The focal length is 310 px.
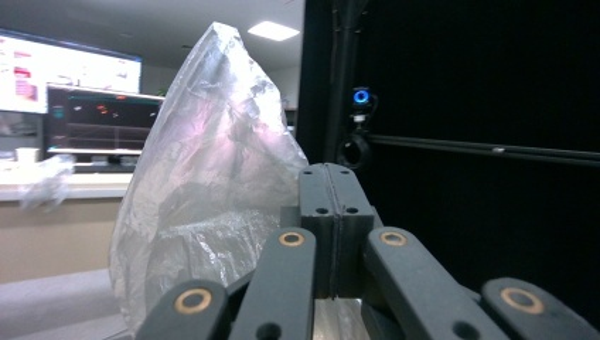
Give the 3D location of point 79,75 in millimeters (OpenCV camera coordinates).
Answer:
(-2350, -1012, 3253)

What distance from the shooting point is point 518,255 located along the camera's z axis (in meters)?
1.04

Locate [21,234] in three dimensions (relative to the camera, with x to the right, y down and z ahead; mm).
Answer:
(-1142, 262, 1252)

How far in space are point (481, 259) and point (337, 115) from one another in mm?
887

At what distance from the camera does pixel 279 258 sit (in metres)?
0.07

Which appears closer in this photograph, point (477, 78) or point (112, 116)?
point (477, 78)

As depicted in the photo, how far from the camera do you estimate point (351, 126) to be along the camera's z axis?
1.60 metres

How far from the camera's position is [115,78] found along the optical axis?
3.51m

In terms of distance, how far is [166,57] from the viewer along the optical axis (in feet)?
15.55

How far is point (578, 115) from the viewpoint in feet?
3.12

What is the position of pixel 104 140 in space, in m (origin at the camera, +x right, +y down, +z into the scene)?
(-1.132, -0.171, 1.763)

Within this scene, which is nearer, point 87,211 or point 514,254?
point 514,254

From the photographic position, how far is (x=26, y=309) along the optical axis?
1.60 metres

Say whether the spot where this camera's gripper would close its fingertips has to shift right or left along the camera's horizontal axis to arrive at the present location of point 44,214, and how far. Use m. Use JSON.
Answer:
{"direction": "left", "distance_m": 1.089}

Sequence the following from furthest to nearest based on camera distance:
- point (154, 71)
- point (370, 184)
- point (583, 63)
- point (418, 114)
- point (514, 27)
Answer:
point (154, 71) → point (370, 184) → point (418, 114) → point (514, 27) → point (583, 63)

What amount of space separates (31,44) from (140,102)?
215.6 cm

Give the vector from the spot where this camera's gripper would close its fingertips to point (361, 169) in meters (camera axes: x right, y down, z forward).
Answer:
(0.290, -0.014, 1.383)

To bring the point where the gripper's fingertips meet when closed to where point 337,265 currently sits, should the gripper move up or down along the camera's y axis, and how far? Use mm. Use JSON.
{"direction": "down", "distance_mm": 19}

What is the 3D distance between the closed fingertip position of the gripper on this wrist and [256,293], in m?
0.06

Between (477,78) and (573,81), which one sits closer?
(573,81)

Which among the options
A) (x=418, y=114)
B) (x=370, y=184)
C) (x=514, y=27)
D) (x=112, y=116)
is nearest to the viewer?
(x=514, y=27)

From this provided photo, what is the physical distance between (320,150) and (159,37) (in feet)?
11.74

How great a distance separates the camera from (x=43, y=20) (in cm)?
362.7

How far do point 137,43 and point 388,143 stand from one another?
4.19m

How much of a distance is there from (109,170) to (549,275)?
6.471 ft

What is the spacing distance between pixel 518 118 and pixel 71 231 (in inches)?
73.36

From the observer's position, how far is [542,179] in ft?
3.31
